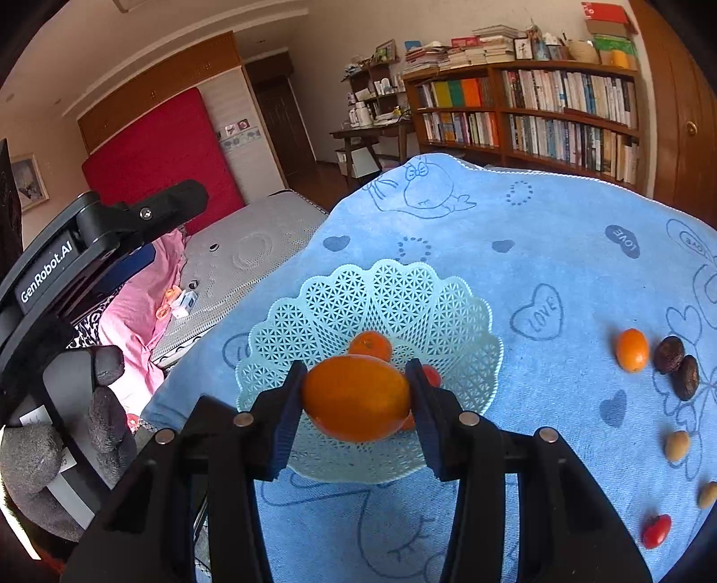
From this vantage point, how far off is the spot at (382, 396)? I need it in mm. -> It's about 95 millimeters away.
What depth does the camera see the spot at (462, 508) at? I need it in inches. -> Its depth is about 1.7 inches.
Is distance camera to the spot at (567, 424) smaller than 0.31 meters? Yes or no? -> Yes
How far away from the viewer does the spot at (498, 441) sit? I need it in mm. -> Estimated at 61 millimeters.
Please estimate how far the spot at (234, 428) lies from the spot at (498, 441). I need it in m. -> Around 0.075 meters.
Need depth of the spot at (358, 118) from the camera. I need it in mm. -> 2239 millimeters or so.
